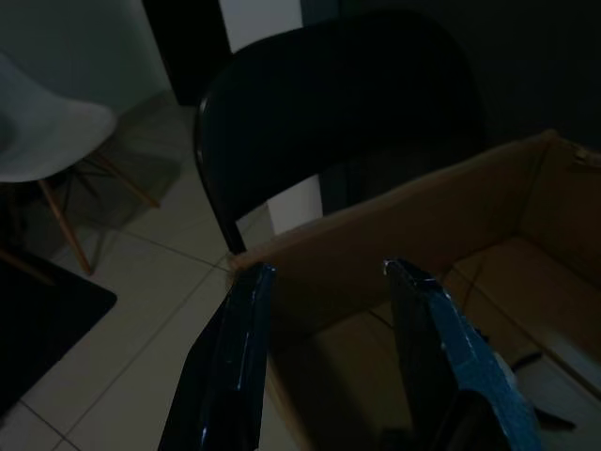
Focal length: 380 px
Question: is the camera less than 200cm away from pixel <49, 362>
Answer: Yes

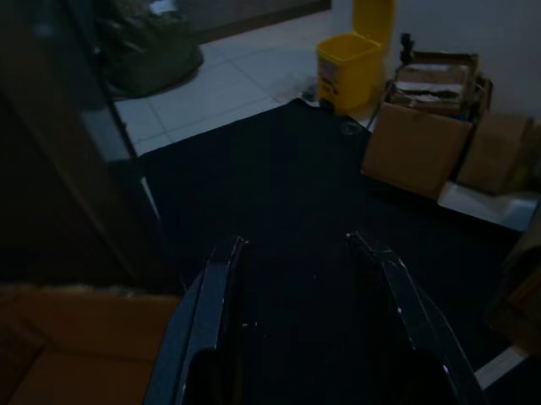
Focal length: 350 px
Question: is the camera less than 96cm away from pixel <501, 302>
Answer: Yes

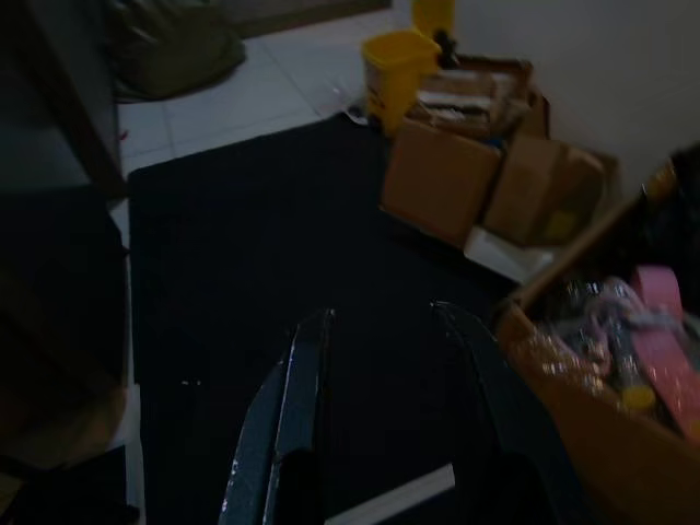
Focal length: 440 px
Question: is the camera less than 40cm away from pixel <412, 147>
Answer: No

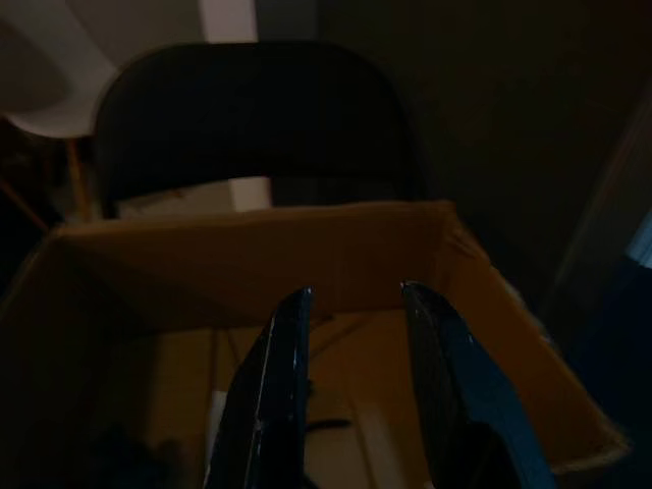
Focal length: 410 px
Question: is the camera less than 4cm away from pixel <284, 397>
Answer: No

